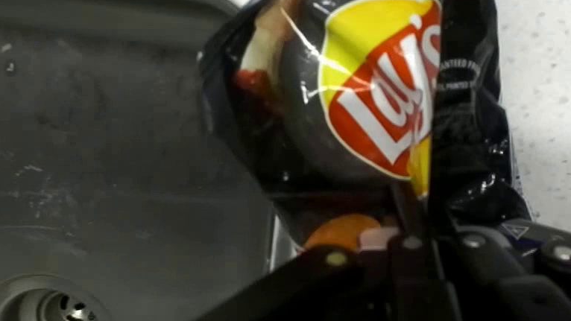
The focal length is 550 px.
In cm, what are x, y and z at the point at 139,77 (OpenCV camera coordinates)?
(-9.9, -5.7, 37.9)

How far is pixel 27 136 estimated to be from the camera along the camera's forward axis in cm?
39.9

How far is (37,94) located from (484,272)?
1.165 feet

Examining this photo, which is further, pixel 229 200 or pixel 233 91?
pixel 229 200

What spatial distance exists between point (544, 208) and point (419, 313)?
0.620ft

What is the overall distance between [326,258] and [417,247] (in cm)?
2.3

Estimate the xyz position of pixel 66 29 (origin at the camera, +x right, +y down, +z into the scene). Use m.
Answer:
(-0.145, -0.087, 0.373)

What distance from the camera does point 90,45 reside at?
1.232 feet

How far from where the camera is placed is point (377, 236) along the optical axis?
0.155 m

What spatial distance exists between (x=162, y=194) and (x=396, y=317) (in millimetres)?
328

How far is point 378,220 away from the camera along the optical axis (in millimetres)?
164

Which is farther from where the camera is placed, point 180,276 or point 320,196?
point 180,276

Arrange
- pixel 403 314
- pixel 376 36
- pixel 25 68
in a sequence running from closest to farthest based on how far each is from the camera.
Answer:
pixel 403 314
pixel 376 36
pixel 25 68

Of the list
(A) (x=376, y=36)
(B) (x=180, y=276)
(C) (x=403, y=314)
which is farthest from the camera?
(B) (x=180, y=276)

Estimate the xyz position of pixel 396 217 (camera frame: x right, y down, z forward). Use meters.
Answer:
(0.031, 0.016, 0.149)

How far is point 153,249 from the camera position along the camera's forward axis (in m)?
0.418

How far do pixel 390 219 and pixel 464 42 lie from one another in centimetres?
6.3

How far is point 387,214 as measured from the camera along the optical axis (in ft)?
0.511

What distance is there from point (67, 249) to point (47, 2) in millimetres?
181

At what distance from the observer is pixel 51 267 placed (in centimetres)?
42.9

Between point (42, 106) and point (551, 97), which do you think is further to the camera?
point (42, 106)

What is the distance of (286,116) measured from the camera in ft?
0.526

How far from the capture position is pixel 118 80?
38.1cm
